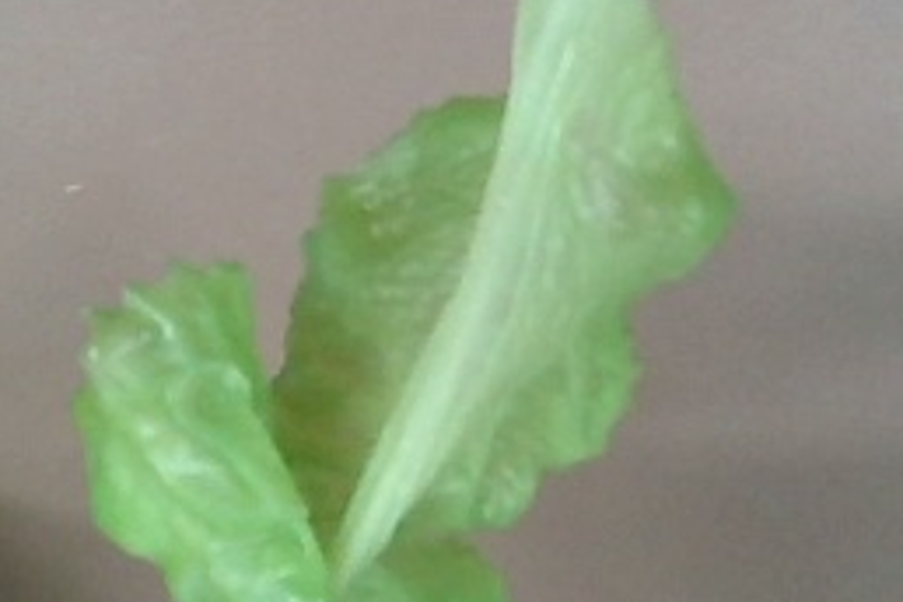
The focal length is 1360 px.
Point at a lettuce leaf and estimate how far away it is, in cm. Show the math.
Position in the image: (460, 348)
Endpoints: (97, 322), (510, 521)
Size in the image = sqrt((510 - 97)^2 + (521 - 322)^2) = 458 px
True size ≈ 5.4 cm
Depth = focal length * true size / size in the image = 1360 * 5.4 / 458 = 16.0 cm
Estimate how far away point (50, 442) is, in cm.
35.1
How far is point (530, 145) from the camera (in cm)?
15.1
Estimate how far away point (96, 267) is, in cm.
34.4
